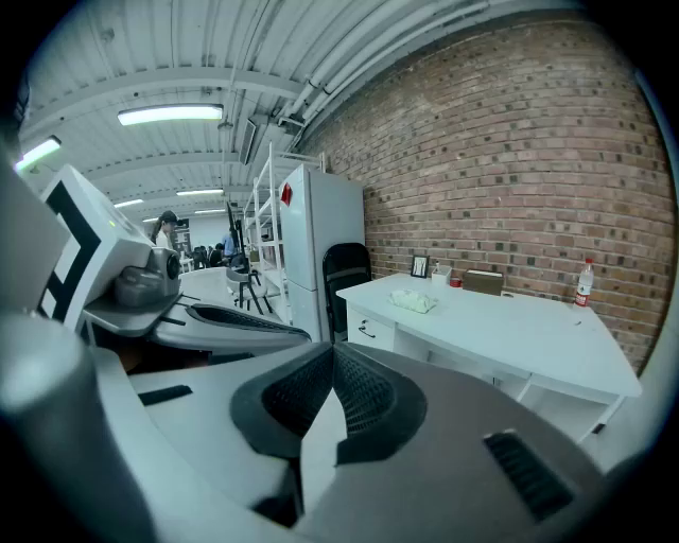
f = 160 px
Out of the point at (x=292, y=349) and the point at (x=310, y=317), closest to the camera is the point at (x=292, y=349).
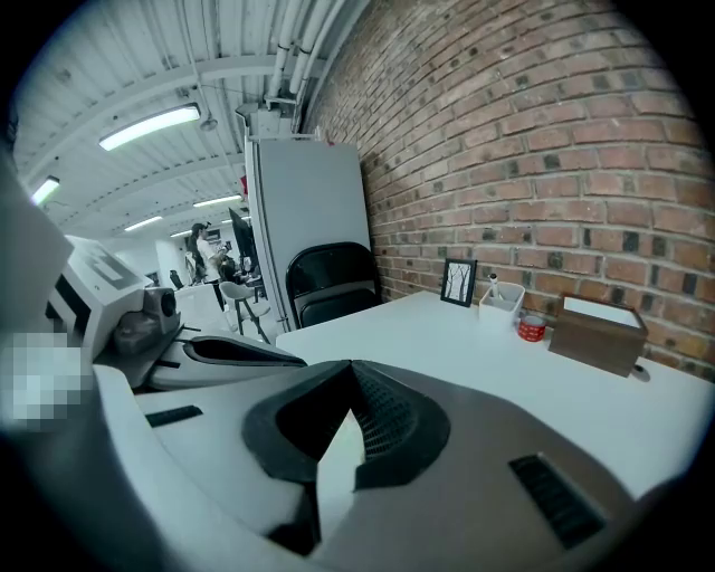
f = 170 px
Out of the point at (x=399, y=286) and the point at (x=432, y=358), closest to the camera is the point at (x=432, y=358).
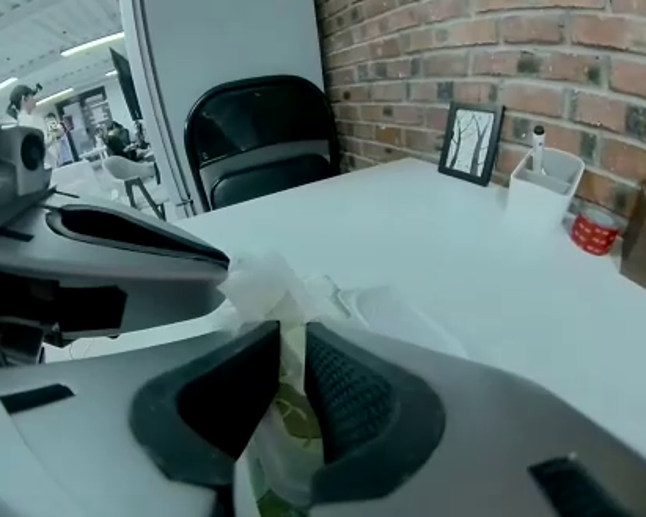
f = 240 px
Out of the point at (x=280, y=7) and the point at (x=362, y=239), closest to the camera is the point at (x=362, y=239).
